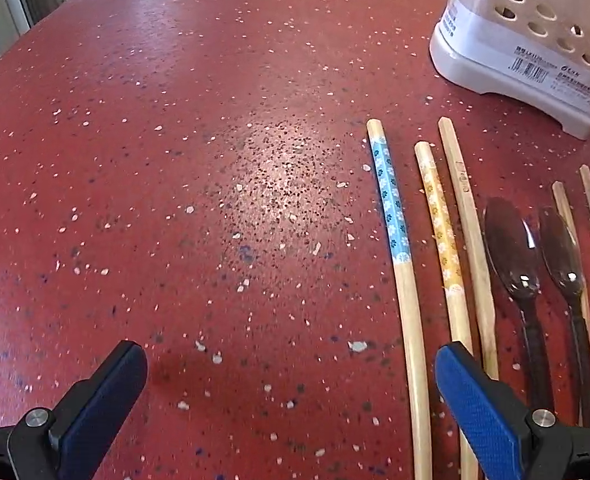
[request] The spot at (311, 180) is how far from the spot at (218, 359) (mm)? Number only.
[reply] 88
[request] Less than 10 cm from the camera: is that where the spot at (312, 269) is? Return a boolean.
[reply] false
